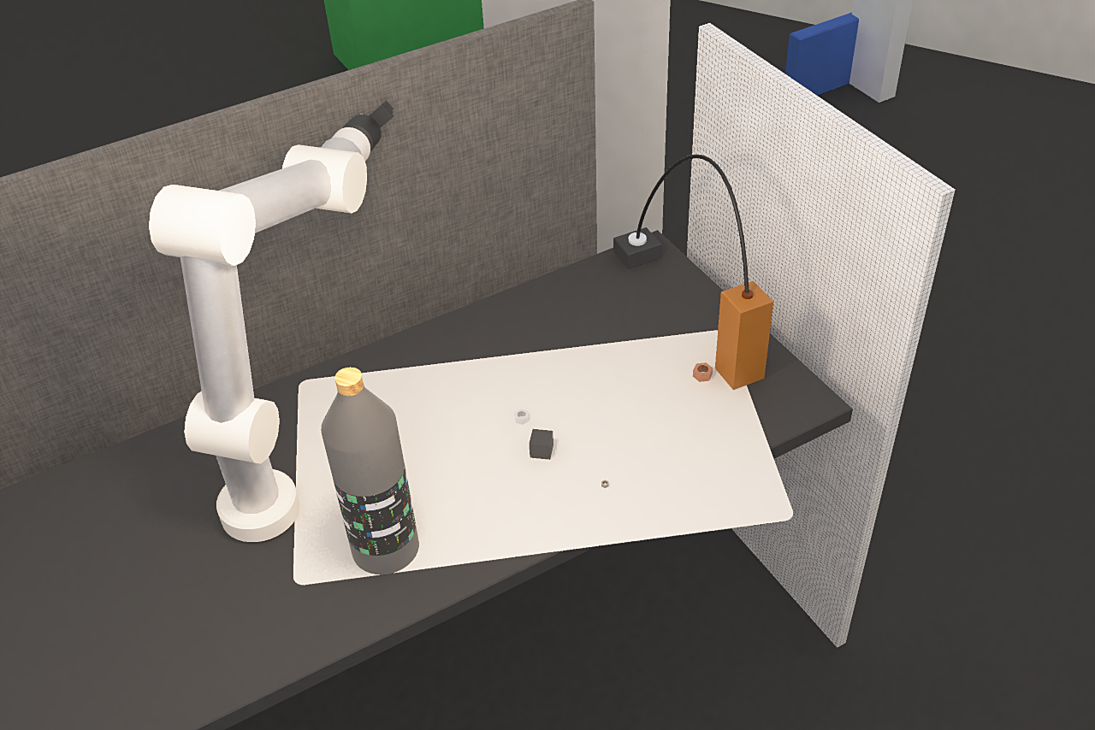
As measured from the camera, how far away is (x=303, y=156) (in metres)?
1.535

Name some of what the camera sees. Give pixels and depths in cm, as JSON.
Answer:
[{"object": "block", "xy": [541, 444], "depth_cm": 161.7}]

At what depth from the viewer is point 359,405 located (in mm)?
1330

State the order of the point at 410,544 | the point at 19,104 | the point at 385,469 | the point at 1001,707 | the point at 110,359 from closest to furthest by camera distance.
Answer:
the point at 385,469
the point at 410,544
the point at 110,359
the point at 1001,707
the point at 19,104

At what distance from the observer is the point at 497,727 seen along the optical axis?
6.780 ft

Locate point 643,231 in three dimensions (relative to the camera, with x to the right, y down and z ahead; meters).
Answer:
(0.159, -0.222, 1.949)

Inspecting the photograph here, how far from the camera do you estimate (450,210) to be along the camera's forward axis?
2035mm

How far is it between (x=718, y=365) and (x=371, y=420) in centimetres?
60.4

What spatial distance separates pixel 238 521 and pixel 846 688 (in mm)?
1154

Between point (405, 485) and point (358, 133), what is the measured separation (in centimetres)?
51.5

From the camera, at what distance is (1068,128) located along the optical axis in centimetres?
335.0

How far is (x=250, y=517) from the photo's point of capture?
1.535 metres

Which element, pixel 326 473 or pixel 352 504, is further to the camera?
pixel 326 473

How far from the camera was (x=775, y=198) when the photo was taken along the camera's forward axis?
1.787 m

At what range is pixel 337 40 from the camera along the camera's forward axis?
3730 mm

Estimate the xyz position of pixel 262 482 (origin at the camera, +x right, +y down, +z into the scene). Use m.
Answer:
(-0.367, 0.151, 1.512)

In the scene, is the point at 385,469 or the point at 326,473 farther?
the point at 326,473

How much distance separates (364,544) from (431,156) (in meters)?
0.746
